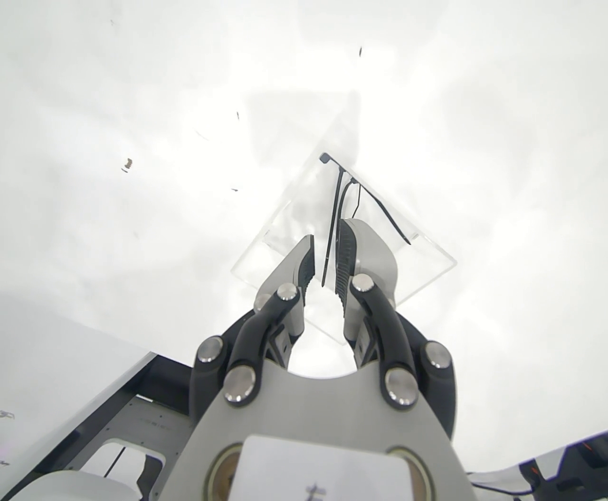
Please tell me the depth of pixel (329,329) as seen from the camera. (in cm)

20.7cm

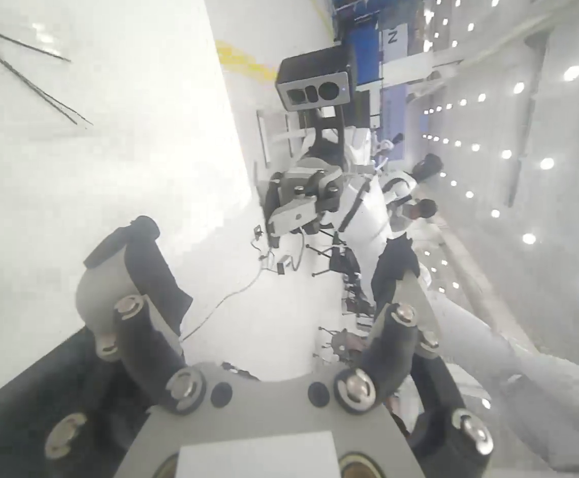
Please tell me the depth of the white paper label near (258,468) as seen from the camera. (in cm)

4.7cm

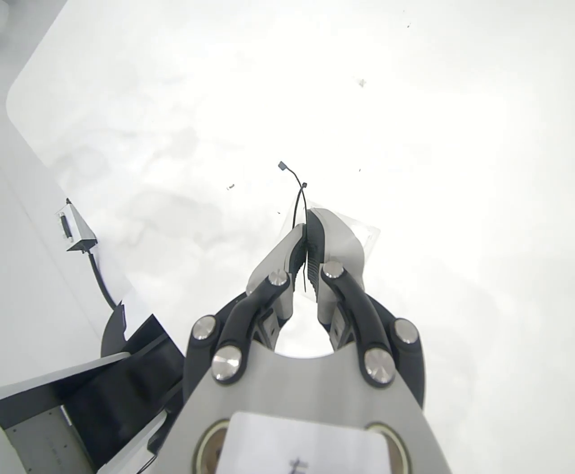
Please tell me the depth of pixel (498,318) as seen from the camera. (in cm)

20.0cm

